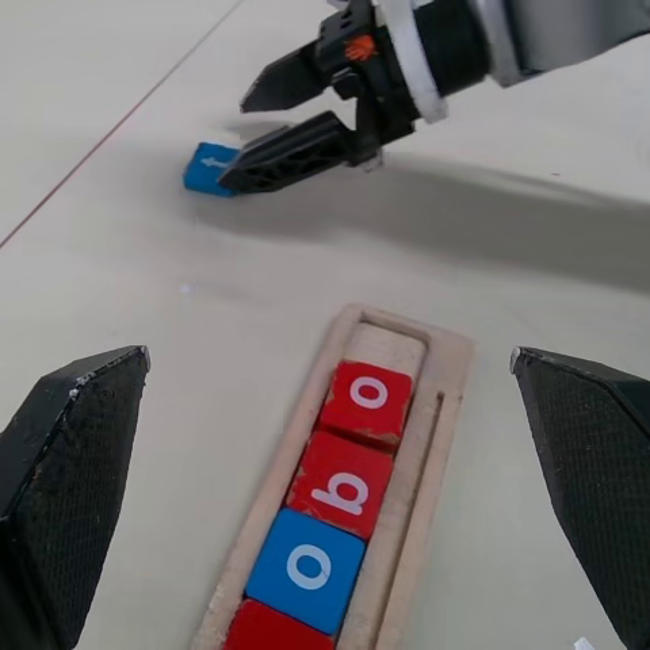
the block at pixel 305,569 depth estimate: 0.17 metres.
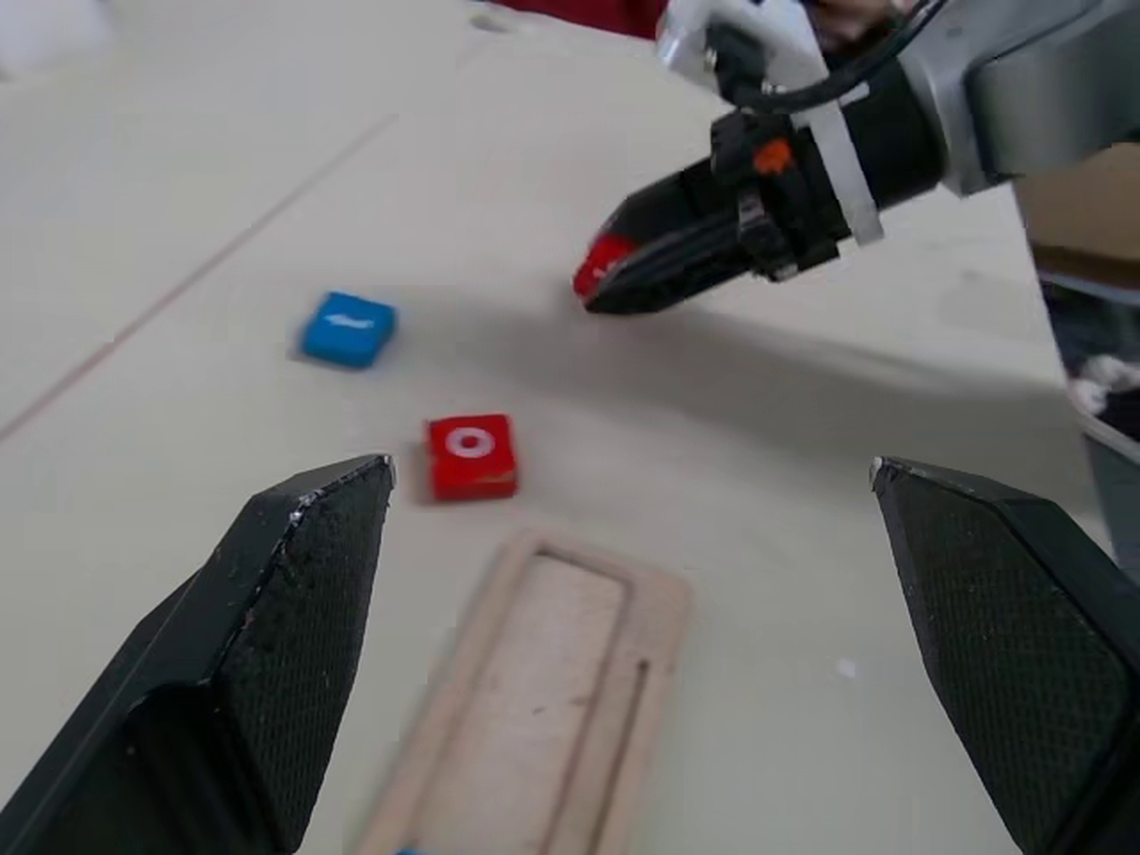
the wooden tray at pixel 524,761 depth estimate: 0.18 metres.
